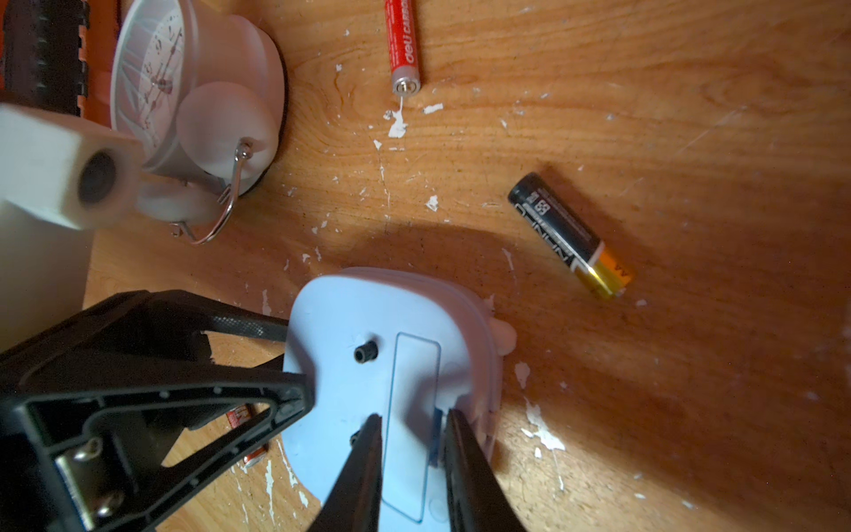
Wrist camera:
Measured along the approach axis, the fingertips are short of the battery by 3.3 cm.
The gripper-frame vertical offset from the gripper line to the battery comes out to 4.9 cm up.
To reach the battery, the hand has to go right.
